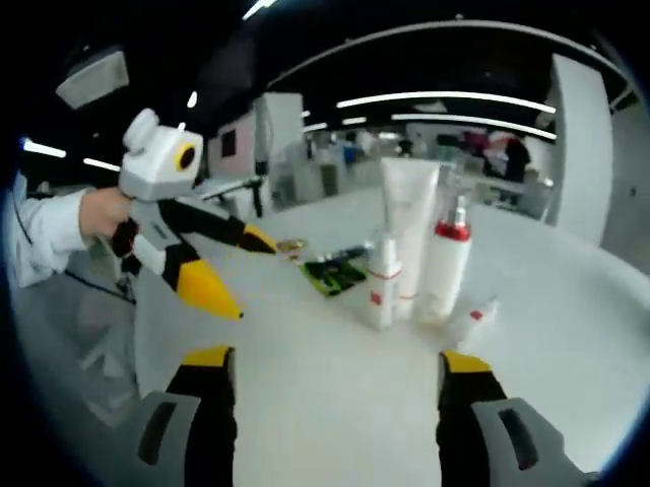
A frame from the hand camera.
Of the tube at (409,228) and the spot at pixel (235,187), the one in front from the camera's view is the tube at (409,228).
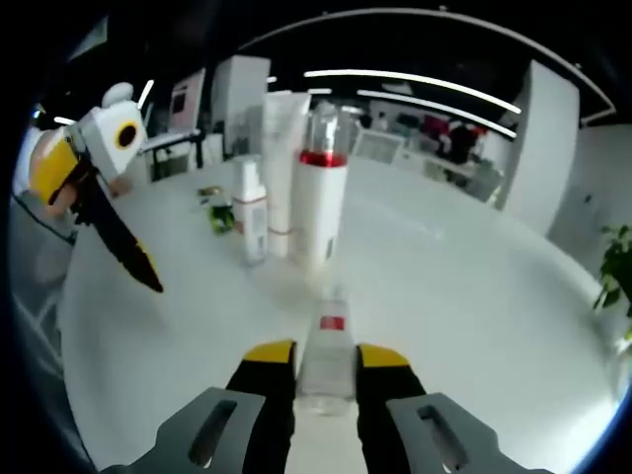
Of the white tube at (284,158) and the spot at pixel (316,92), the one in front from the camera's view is the white tube at (284,158).
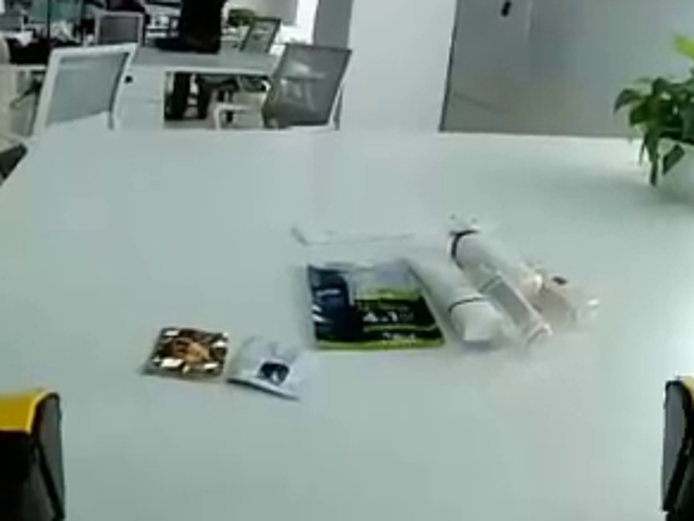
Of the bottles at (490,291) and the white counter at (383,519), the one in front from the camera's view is the white counter.
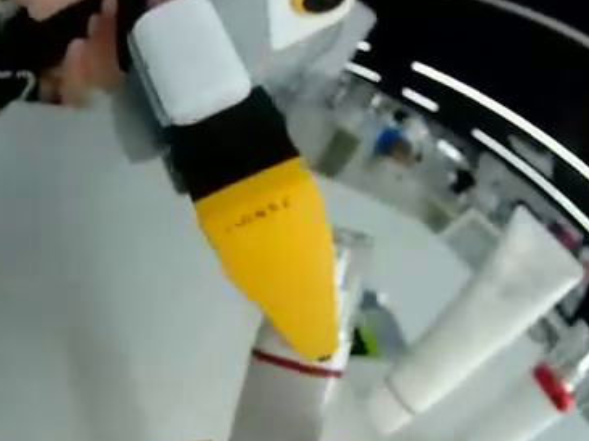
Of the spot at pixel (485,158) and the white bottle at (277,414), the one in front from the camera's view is the white bottle at (277,414).
